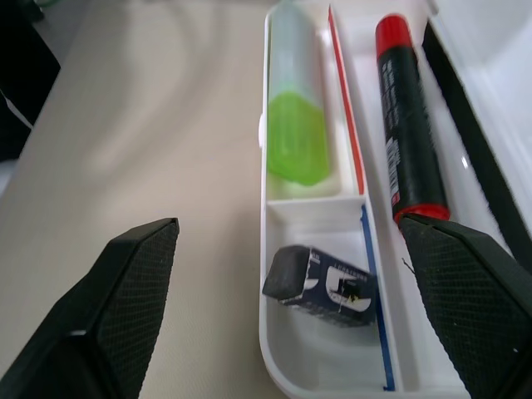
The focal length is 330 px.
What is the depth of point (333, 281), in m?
0.095
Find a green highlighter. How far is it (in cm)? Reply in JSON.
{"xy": [298, 157], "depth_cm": 12.4}
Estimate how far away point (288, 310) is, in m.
0.111
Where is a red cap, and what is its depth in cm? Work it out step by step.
Pixel: (392, 32)
Endpoints: (376, 38), (407, 28)
Size in pixels = √((407 − 376)² + (38 − 28)²) = 33 px
Physical size ≈ 1.5 cm
Depth = focal length × physical size ÷ size in pixels = 330 × 1.5 ÷ 33 = 15.0 cm
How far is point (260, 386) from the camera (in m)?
0.103
